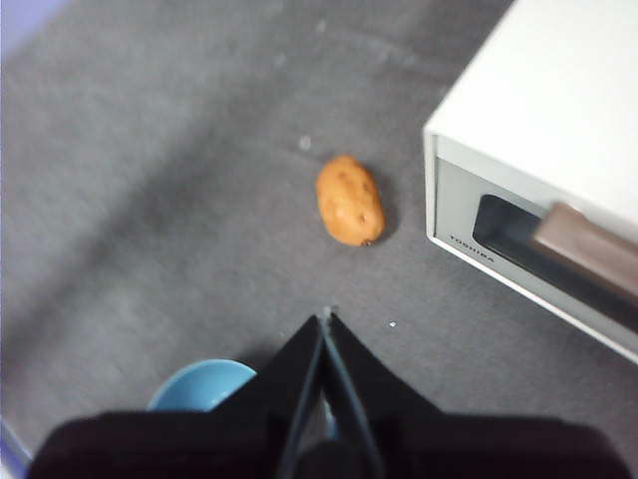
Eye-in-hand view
More than 90 millimeters wide: is that true of the potato? Nope
Let me know the depth of the potato. (Unit: mm) Leave out the unit. 419
How long is the potato in reality? (Unit: mm) Leave out the unit. 92
